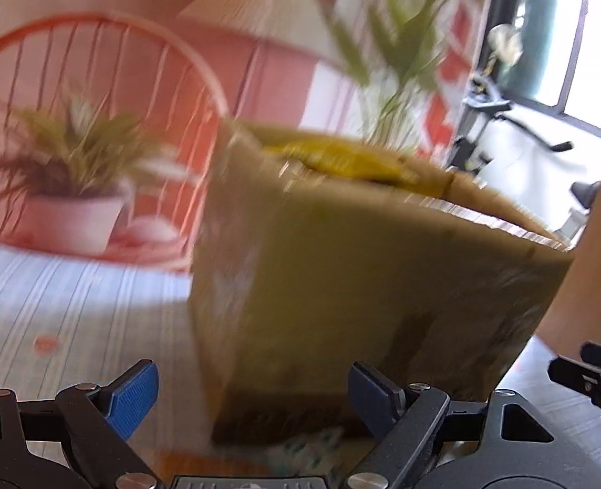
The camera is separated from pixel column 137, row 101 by 45.5 cm.
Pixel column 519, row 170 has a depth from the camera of 145.6 cm.
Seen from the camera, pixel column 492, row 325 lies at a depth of 28.9 cm.
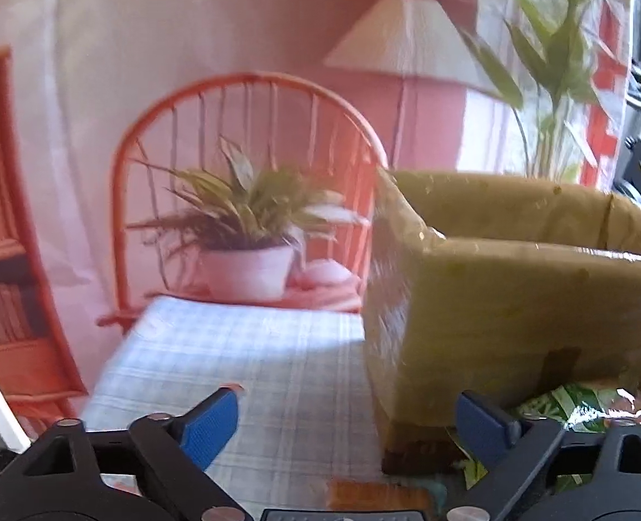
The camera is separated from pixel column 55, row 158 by 47.1 cm.
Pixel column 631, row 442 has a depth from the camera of 7.0 cm.
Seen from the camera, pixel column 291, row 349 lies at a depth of 48.6 cm.
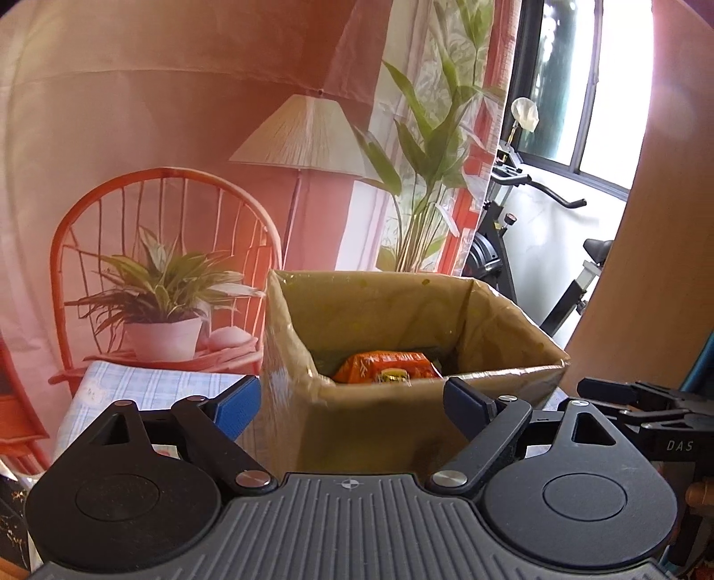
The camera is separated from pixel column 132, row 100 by 31.0 cm.
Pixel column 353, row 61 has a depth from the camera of 43.7 cm.
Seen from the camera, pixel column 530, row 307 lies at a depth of 145.0 cm.
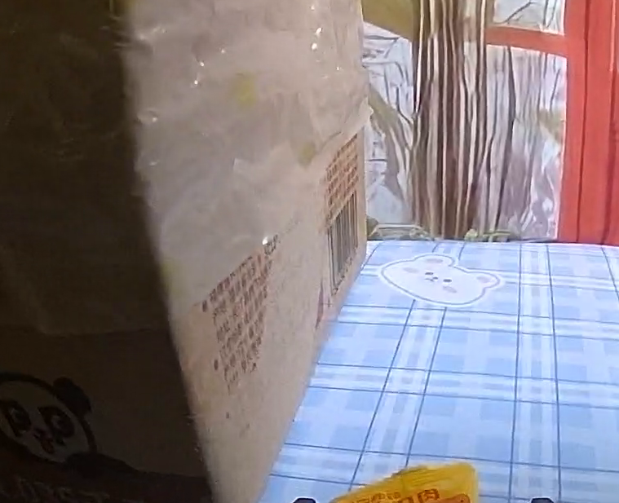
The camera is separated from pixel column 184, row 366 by 13.6 cm.
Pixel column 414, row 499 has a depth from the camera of 16.3 cm.
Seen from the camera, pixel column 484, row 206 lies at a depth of 55.2 cm.
